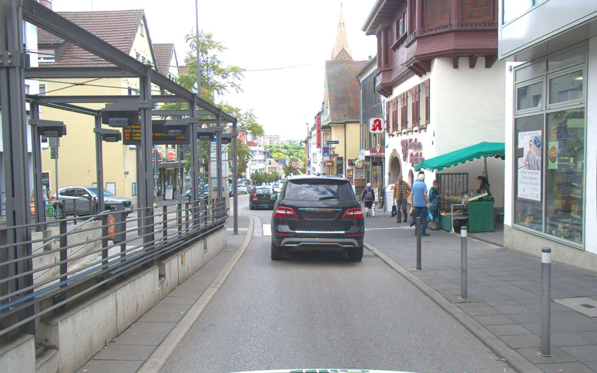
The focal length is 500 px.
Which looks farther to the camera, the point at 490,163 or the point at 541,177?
the point at 490,163

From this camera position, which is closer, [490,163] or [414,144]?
[490,163]

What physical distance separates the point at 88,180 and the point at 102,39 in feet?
104

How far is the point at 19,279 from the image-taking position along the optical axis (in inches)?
123

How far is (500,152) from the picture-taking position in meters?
14.6

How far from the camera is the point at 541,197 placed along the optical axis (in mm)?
10089

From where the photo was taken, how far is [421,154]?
19.1 m

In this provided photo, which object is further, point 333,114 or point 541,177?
point 333,114

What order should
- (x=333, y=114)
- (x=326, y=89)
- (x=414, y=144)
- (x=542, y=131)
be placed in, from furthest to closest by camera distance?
(x=326, y=89) > (x=333, y=114) > (x=414, y=144) > (x=542, y=131)

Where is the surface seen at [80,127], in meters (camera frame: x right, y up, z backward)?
(-14.97, 3.59, -33.76)

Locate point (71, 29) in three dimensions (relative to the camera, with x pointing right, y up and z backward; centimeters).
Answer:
(-198, 126, -430)

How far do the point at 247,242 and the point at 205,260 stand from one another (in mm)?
4267

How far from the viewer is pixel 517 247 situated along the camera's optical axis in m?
11.1

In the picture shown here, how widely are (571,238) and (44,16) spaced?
8851mm

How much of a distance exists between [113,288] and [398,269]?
5813 millimetres

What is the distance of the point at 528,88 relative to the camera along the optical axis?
1050cm

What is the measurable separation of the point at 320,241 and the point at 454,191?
9389 mm

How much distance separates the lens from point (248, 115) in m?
21.2

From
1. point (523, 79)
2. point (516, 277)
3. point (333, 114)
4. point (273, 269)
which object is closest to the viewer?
point (516, 277)

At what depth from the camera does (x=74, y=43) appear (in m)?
4.41

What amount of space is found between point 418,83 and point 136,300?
1638 cm

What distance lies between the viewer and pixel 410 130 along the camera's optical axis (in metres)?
20.9

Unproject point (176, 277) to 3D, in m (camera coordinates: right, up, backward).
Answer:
(-1.81, -1.28, -7.14)
